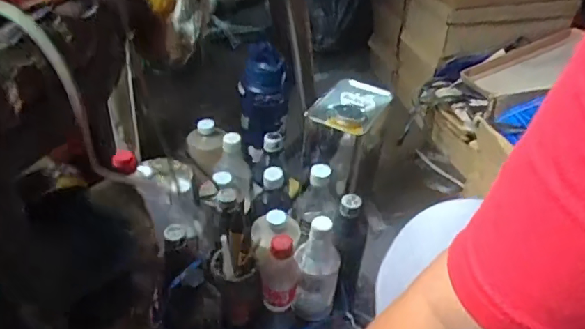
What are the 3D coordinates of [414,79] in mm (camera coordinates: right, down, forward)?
(299, -207, 1249)

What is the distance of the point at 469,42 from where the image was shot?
42.09 inches

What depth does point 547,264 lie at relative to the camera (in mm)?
214

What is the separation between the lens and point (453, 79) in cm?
111.0

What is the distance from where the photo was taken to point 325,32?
1.43 m

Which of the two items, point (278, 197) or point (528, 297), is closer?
point (528, 297)

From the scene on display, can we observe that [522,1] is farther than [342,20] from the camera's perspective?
No

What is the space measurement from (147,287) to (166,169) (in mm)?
521

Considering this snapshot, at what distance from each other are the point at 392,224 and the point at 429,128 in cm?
27.7

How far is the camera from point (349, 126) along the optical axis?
2.699 feet

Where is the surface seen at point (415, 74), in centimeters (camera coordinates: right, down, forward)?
(29.7, -21.7, 123.5)

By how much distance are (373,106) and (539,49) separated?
49.3 cm

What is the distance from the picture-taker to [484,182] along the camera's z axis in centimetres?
90.7

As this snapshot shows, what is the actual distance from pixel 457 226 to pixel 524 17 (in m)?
0.85

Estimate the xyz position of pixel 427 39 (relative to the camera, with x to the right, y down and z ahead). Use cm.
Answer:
(30.4, -28.1, 114.6)

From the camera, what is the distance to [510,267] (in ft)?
0.75

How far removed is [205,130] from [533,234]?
0.75 metres

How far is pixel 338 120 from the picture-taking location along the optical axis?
0.82 metres

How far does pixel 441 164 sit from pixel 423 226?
794 millimetres

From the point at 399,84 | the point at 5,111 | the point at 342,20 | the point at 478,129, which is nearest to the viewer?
the point at 5,111

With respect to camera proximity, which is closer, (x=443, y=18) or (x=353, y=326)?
(x=353, y=326)

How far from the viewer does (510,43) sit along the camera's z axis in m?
1.11

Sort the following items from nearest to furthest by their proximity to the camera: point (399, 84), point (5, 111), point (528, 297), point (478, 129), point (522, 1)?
point (528, 297) → point (5, 111) → point (478, 129) → point (522, 1) → point (399, 84)
